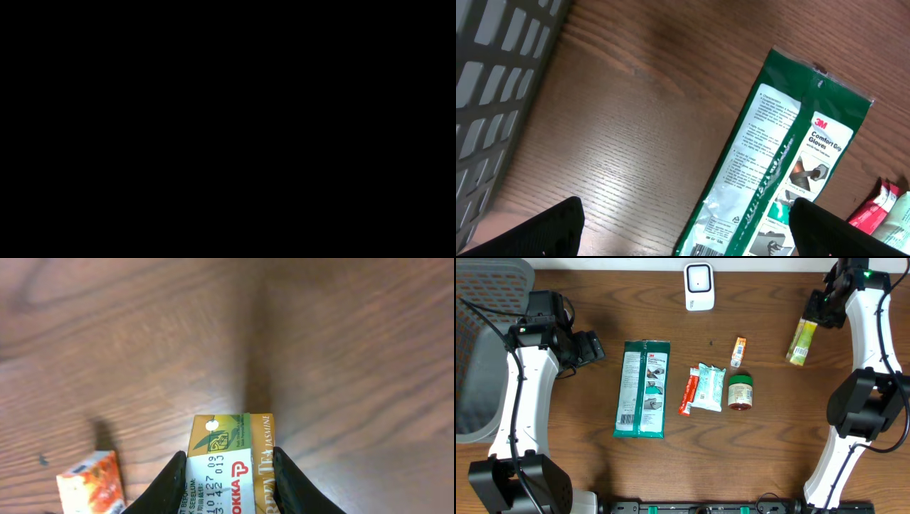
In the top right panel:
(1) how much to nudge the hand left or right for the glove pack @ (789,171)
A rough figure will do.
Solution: right by 5 in
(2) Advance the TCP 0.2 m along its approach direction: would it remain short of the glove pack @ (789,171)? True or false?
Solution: false
